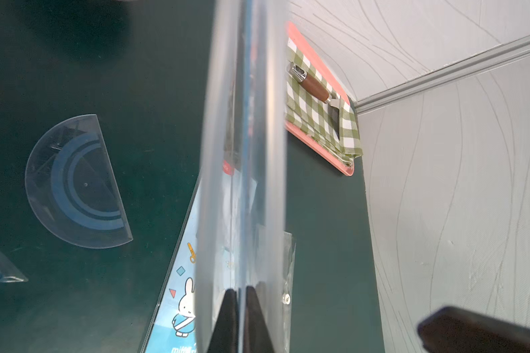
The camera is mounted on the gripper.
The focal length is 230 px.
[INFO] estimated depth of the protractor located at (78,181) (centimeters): 17.6
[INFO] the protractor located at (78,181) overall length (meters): 0.091
